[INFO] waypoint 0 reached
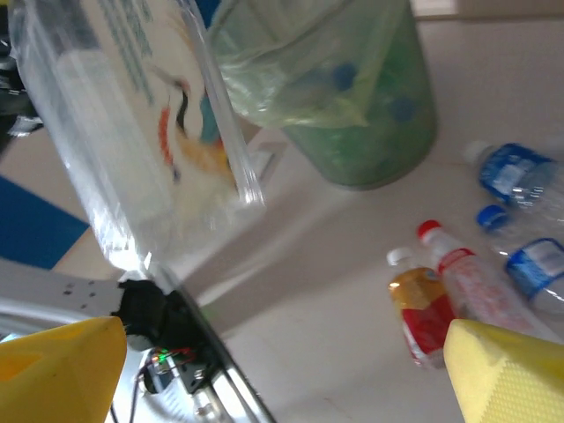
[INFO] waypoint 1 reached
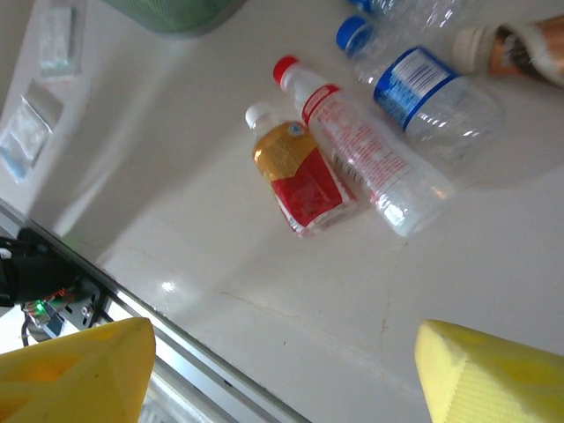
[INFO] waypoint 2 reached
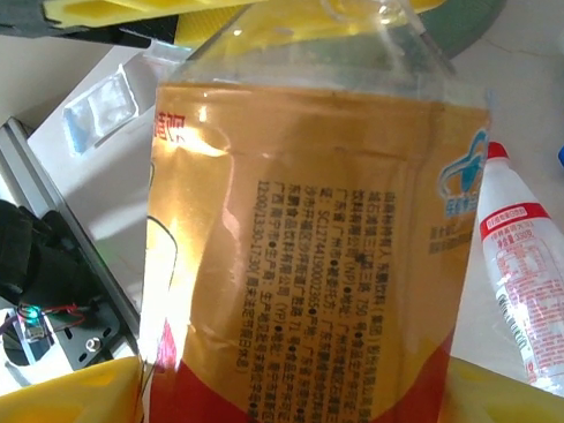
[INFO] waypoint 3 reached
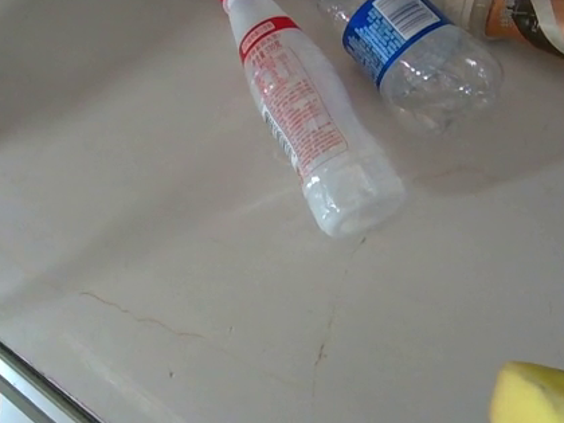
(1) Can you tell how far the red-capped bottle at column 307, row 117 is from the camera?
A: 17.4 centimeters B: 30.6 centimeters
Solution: B
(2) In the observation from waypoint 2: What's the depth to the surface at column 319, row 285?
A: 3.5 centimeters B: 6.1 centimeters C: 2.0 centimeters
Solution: B
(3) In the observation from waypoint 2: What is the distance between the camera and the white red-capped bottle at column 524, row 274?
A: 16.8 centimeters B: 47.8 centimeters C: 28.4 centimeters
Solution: C
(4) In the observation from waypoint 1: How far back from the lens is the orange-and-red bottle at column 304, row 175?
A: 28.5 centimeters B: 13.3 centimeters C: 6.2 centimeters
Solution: A
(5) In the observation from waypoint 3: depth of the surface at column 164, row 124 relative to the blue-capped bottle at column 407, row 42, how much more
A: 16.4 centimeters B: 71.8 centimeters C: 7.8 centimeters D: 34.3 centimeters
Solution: C
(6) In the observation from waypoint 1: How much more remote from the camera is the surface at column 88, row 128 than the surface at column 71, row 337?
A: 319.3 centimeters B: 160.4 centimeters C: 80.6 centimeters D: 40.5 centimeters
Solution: D
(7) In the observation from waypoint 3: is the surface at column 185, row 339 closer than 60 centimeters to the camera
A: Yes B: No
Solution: A
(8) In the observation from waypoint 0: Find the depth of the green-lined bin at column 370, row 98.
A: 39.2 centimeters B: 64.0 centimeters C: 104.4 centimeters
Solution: A
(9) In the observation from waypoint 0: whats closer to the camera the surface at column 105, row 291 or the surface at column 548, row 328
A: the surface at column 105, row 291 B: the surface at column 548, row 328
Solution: B
